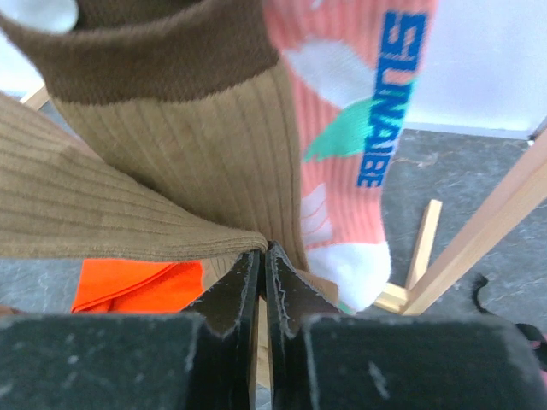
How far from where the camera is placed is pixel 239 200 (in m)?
0.130

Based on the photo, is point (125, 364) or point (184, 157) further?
point (184, 157)

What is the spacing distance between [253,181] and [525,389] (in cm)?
10.1

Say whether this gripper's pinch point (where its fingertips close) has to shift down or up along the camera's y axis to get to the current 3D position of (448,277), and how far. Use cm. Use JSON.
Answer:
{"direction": "down", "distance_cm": 3.4}

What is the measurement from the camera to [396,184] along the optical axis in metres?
0.471

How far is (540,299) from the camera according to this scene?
0.386 metres

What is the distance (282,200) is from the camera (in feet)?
0.439

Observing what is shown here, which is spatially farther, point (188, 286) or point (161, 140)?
point (188, 286)

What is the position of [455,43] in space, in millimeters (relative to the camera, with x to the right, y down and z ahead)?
(215, -192, 440)

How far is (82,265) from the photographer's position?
16.42 inches

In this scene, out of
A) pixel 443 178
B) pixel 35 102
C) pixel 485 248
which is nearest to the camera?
pixel 485 248

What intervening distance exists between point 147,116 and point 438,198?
16.72 inches

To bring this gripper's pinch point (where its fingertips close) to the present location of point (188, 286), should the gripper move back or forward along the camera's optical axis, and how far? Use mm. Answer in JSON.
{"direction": "forward", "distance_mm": 244}

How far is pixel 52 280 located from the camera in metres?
0.408

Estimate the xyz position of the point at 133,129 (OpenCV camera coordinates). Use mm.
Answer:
(-41, -22, 109)

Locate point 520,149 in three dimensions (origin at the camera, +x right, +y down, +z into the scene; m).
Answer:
(0.330, -0.074, 0.497)

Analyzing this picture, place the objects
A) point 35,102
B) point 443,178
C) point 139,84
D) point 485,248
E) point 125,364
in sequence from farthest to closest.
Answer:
point 35,102, point 443,178, point 485,248, point 139,84, point 125,364

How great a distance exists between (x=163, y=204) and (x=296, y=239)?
2.13 inches

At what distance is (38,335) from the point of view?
1.29 inches

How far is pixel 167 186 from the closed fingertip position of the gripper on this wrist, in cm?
4.6

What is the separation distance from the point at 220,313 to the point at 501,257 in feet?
1.404

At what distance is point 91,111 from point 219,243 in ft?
0.183

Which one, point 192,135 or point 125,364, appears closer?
point 125,364

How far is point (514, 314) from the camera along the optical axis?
37.8 centimetres

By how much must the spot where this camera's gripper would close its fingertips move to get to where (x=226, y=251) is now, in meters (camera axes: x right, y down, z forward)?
(-0.011, -0.001, -0.024)

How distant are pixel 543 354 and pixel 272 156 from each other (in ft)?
1.125

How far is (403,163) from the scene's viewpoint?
488 millimetres
